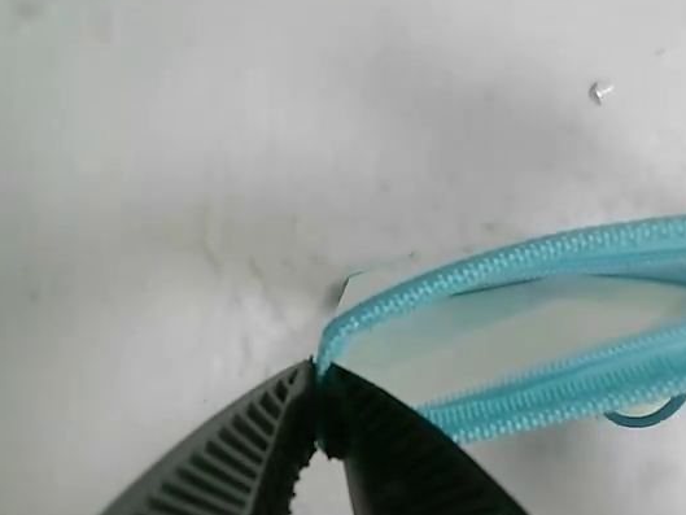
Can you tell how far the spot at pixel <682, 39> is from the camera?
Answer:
approx. 312 millimetres
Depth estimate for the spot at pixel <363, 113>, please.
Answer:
approx. 307 millimetres
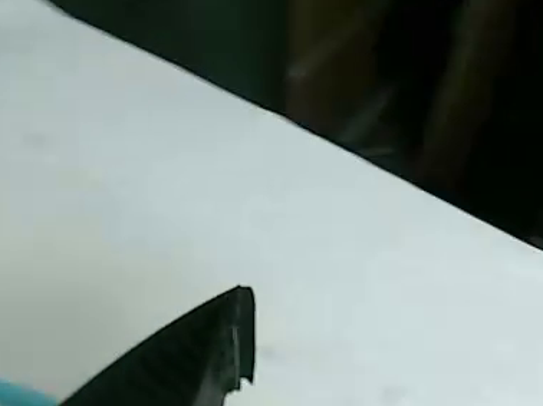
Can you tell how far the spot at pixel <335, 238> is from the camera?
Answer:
approx. 498 millimetres
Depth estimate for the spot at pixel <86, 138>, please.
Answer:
approx. 564 millimetres
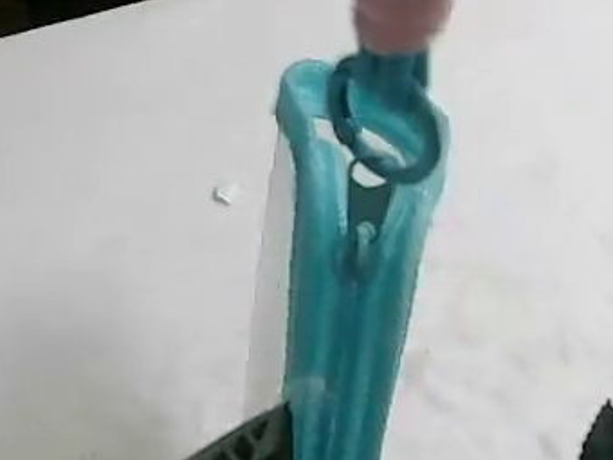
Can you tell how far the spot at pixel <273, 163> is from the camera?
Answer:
approx. 402 millimetres
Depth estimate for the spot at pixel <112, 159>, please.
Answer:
approx. 400 millimetres
